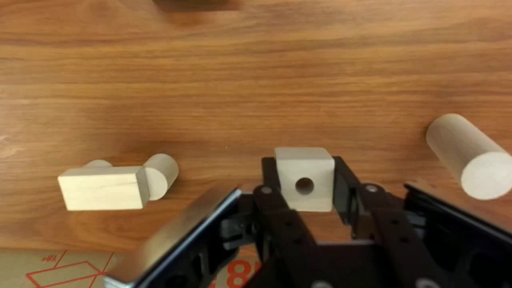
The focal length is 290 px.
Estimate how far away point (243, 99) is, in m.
0.229
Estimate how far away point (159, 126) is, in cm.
24.2
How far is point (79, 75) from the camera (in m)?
0.233
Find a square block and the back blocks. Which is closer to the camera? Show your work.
Square block: pixel (306, 196), depth ≈ 16.3 cm
Back blocks: pixel (104, 191), depth ≈ 21.3 cm
Compare the depths: 16.3 < 21.3
Closer: square block
